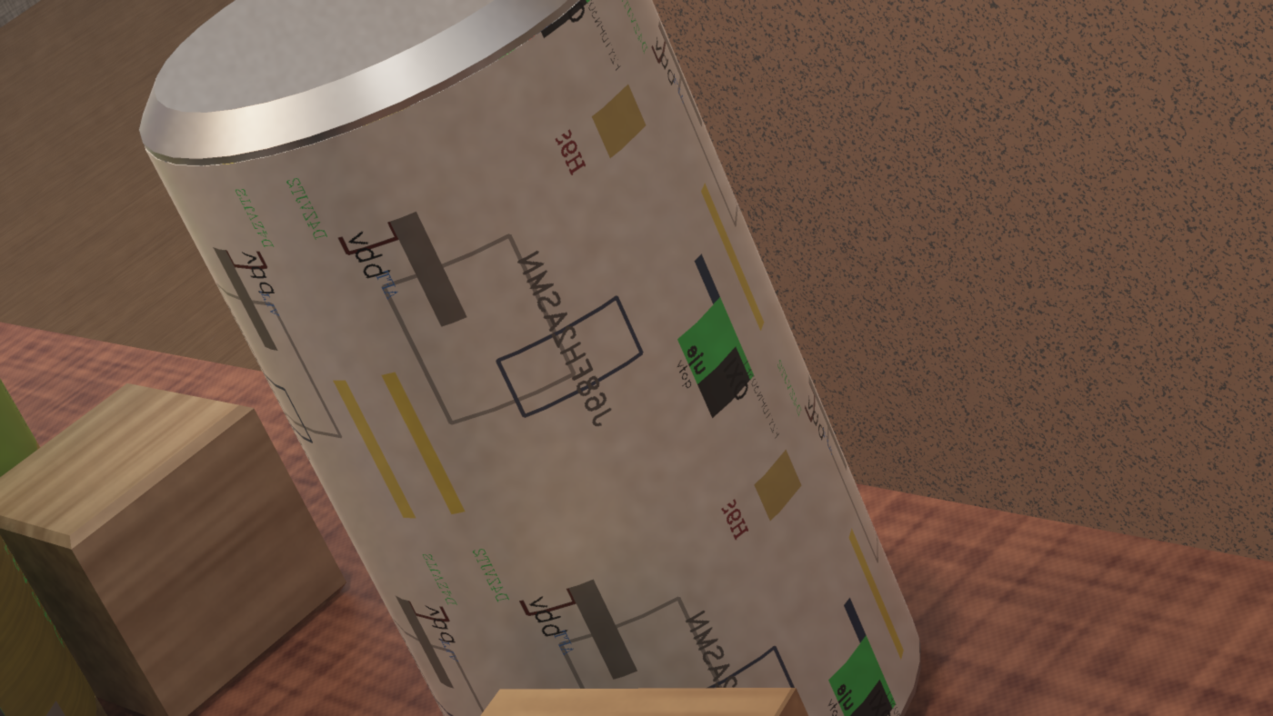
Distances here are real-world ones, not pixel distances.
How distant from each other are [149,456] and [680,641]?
14.0 centimetres

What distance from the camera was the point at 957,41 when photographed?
0.829 metres

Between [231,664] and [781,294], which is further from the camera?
[781,294]

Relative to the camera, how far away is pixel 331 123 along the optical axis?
0.308 metres

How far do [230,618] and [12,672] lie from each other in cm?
5.0

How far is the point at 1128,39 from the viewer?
77.6 cm

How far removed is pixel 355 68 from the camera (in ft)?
1.018

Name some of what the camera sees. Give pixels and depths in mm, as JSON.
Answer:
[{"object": "block", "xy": [165, 546], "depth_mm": 444}]

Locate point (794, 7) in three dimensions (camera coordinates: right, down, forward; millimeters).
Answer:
(52, -115, 875)

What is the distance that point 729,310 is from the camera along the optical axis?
1.108 feet

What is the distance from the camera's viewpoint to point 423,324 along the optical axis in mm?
320

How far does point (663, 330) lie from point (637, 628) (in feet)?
0.129

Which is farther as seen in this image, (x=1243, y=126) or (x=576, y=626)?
(x=1243, y=126)

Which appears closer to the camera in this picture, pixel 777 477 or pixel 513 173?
pixel 513 173

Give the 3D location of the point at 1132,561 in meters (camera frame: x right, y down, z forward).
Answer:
(0.071, 0.029, 0.384)

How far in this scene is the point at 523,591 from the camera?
33.7 cm

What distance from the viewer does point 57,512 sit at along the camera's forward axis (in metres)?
0.444

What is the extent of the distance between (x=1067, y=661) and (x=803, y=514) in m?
0.048
